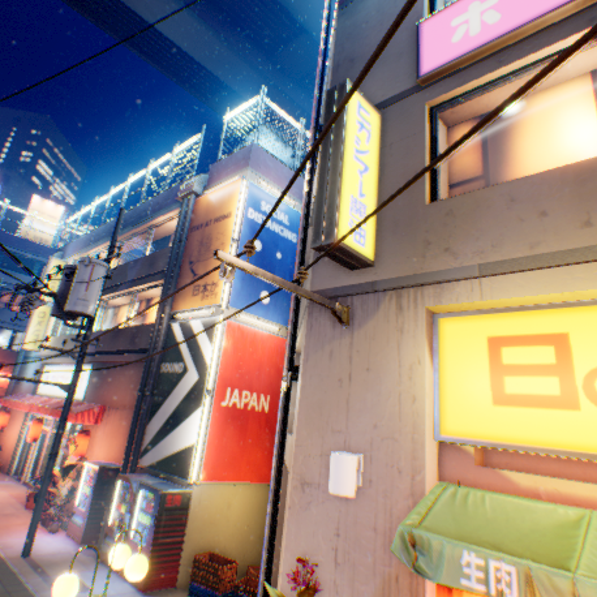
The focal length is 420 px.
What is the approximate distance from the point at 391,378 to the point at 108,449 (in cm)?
1264

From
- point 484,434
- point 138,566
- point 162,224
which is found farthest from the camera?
point 162,224

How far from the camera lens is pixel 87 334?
12.2 meters

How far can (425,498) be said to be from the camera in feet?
13.7

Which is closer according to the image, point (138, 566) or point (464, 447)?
point (464, 447)

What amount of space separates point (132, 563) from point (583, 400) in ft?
17.4

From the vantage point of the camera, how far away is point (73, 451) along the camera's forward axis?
1396 centimetres

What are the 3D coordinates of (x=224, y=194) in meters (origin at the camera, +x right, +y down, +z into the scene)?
(-2.51, -3.51, 13.67)

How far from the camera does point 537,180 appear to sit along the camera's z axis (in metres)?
4.55

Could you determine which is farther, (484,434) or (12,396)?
(12,396)

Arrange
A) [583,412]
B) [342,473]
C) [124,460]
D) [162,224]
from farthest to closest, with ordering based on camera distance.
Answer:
[162,224] > [124,460] > [342,473] > [583,412]

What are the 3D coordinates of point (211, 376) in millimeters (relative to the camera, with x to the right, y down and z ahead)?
(-2415, 2092, 11500)

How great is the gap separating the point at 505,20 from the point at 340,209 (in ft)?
10.3

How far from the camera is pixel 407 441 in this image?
4.72m

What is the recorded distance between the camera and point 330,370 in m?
5.66

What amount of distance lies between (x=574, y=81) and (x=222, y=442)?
35.0ft

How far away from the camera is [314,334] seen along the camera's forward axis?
6018 millimetres

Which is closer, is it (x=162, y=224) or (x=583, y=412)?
(x=583, y=412)

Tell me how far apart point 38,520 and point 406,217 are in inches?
471

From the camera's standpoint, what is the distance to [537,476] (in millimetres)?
4132

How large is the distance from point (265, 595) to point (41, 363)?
20.7 meters

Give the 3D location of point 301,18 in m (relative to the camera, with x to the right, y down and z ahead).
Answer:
(0.14, -15.01, 21.34)

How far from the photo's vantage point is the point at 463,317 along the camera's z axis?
15.8 feet
